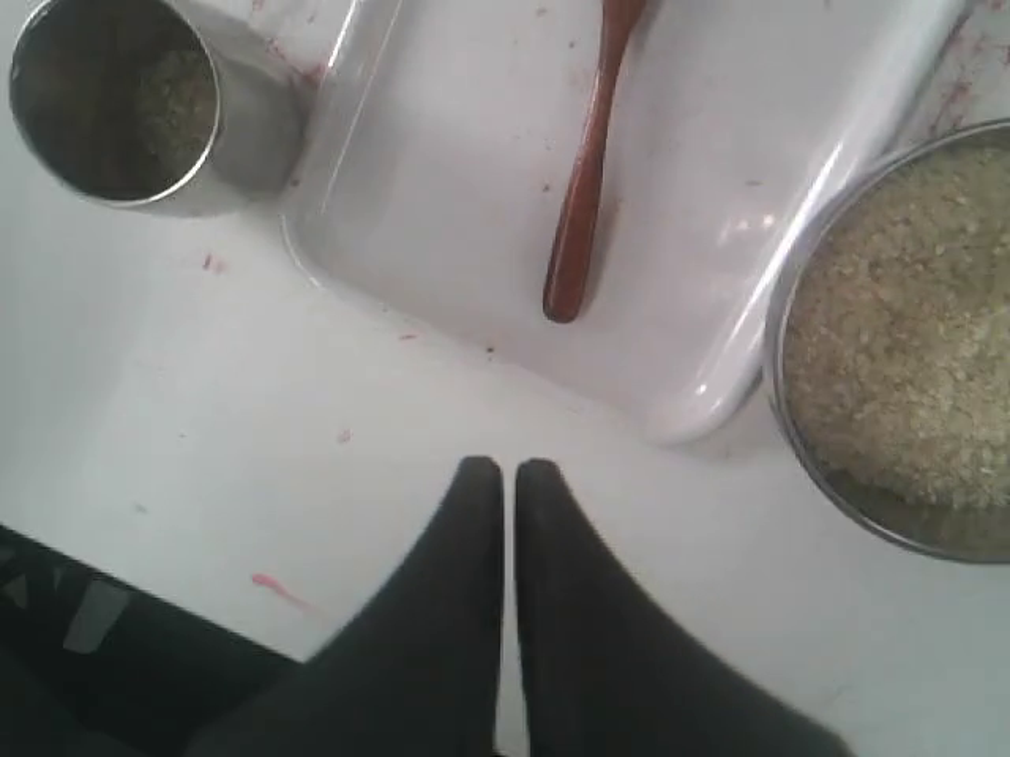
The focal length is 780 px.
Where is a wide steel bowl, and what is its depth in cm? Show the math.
Location: (786, 341)
Edges: (891, 160), (891, 538)
Size in the image = 538 - 160 = 378 px
Physical size ~ 12.1 cm
Distance = focal length * physical size / size in the image = 780 * 12.1 / 378 = 25.0 cm
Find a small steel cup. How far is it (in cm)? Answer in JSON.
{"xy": [134, 103], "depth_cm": 27.8}
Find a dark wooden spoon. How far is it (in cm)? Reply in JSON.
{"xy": [586, 174], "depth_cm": 29.6}
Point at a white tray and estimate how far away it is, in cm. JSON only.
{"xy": [460, 220], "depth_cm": 30.8}
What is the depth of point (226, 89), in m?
0.219
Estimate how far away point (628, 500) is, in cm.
31.4
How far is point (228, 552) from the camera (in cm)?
33.4
